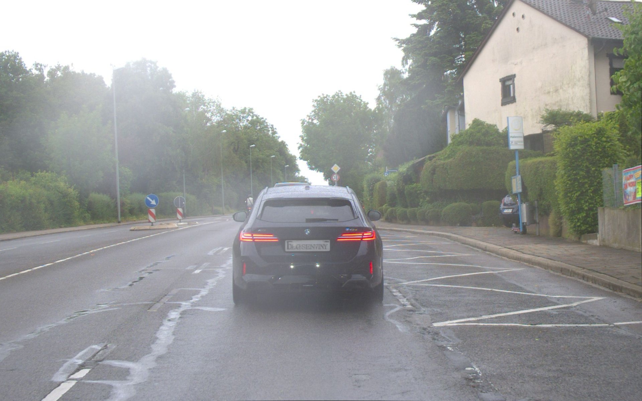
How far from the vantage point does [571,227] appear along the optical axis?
28.9m

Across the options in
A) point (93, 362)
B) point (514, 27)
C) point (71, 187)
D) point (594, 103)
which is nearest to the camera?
point (93, 362)

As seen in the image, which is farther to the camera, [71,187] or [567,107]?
[71,187]

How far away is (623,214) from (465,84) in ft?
121

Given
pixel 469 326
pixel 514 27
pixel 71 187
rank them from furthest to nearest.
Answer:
pixel 71 187 > pixel 514 27 > pixel 469 326

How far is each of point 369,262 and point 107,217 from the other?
6456 cm

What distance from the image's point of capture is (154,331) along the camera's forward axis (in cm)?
1193

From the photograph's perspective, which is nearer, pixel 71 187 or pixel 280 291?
pixel 280 291

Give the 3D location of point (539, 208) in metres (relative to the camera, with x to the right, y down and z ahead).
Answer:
(5.84, 0.31, 30.36)

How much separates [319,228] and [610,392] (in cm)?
549

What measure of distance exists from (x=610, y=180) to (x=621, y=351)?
16.9 m

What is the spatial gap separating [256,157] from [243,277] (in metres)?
1.37

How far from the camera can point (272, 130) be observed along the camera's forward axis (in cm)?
1318

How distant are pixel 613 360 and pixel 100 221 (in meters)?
66.1

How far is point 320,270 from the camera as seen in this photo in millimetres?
13162

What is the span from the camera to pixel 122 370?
926 centimetres

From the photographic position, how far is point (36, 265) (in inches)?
938

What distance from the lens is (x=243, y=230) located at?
521 inches

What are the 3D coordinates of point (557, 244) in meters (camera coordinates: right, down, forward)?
(5.55, 1.11, 26.63)

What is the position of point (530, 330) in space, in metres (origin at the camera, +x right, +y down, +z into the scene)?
(2.13, 1.34, 11.56)

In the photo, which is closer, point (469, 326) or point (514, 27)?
point (469, 326)

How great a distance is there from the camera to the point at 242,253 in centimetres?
1317

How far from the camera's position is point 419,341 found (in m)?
10.9
